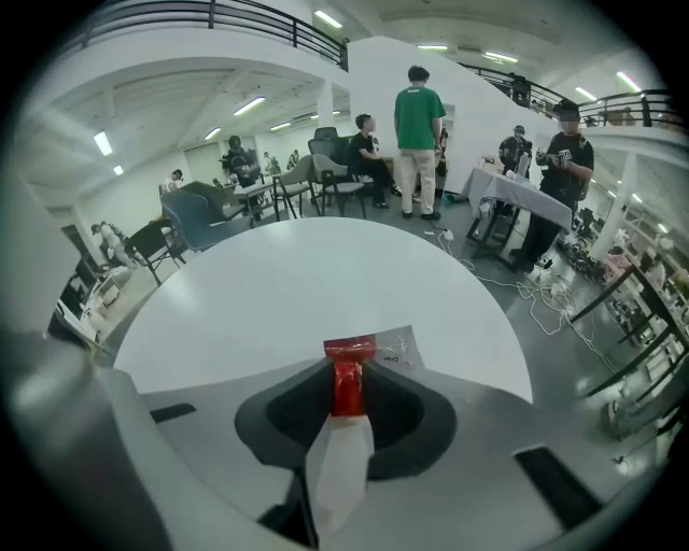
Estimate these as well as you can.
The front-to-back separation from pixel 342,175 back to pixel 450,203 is 3.1 feet.
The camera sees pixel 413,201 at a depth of 9.1 feet.
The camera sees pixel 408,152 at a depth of 5.3 feet.
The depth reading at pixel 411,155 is 5.4 feet.
